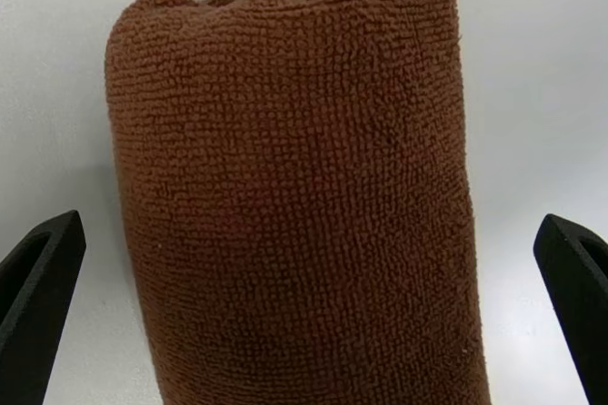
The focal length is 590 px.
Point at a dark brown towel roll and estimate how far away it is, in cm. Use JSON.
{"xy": [285, 89], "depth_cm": 9.5}
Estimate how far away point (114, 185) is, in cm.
14.8
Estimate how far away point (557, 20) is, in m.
0.16
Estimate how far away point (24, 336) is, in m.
0.09
